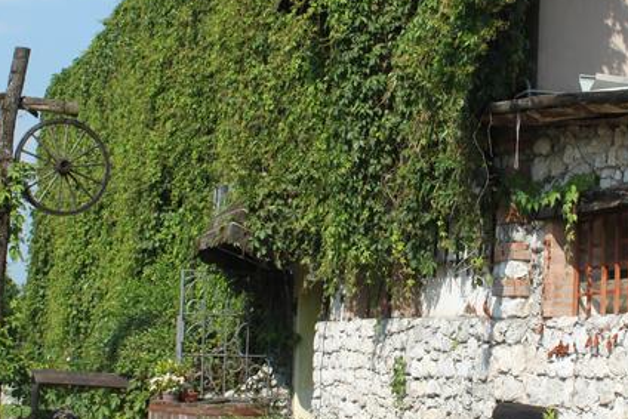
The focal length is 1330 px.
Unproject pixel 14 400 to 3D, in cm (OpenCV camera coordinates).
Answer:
(-411, 265, 1896)

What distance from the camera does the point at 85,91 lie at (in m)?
27.1

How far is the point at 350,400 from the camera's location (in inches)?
547

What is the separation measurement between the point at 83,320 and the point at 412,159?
12982 millimetres

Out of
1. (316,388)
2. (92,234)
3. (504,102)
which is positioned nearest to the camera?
(504,102)

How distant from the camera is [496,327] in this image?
11036 mm

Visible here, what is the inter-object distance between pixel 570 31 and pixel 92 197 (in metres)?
9.74

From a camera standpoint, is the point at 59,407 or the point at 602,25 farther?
the point at 59,407

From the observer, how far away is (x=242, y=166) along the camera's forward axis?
16605 millimetres

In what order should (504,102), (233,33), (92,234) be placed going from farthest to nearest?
1. (92,234)
2. (233,33)
3. (504,102)

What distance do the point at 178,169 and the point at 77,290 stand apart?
544cm

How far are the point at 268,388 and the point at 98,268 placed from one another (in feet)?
22.7

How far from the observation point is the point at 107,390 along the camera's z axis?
18.1m

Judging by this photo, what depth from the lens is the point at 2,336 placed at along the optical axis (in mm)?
18212

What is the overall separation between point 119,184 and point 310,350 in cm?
684

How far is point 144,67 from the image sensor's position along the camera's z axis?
887 inches

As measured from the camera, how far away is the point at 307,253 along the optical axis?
14.8m

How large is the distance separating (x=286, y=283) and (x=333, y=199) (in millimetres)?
4095

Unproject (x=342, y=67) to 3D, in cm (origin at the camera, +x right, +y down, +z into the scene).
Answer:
(29, -141, 1327)

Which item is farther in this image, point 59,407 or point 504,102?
point 59,407

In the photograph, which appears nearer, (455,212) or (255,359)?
(455,212)

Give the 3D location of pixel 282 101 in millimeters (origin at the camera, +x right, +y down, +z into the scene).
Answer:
(-359, -1260, 15702)

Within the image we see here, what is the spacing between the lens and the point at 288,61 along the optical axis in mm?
15485
